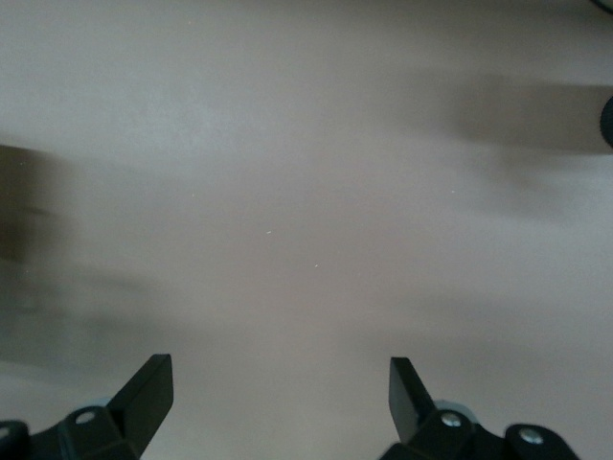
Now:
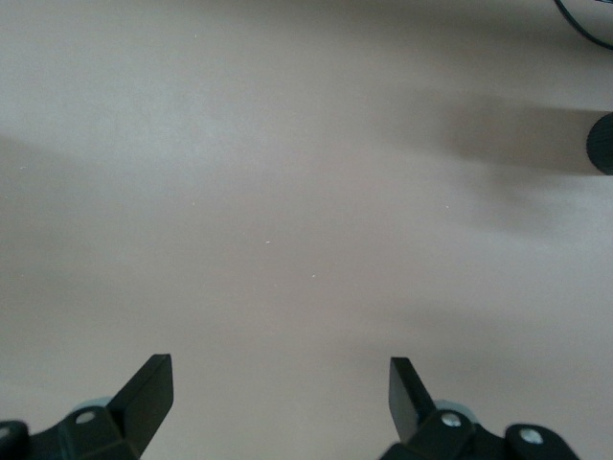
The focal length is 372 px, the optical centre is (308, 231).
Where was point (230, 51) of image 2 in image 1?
[225, 37]
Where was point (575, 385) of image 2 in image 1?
[589, 373]
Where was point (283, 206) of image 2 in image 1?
[284, 195]
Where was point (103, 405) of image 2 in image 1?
on the gripper
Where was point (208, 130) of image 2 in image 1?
[205, 120]
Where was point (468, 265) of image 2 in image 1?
[476, 252]
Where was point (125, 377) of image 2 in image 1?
[132, 369]
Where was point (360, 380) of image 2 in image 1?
[366, 371]
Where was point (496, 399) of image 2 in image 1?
[506, 388]
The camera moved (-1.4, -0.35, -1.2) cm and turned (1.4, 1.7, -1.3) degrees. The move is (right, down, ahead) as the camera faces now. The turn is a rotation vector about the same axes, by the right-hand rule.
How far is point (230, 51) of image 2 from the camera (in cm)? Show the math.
In image 1: (225, 37)
Lens distortion: small
With the camera's turn undone = (225, 37) rotated by (-1.4, -1.7, 1.3) degrees = (219, 45)
Parallax in x = 219 − 230 = -11 px
Pixels from centre = 219 − 308 = -89 px
Depth = (focal length × move right − pixels from centre × move ahead) ÷ parallax = (372 × (-1.4) − (-89) × (-1.2)) ÷ (-11) = (-520.8 − 106.8) ÷ (-11) = -627.6 ÷ (-11) = 57.1 cm
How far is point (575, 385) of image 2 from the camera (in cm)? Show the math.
In image 1: (589, 373)
Lens distortion: small
With the camera's turn undone = (589, 373) rotated by (-1.4, -1.7, 1.3) degrees = (571, 386)
Parallax in x = 571 − 575 = -4 px, too small to triangulate
Depth by eye ≈ 58.8 cm
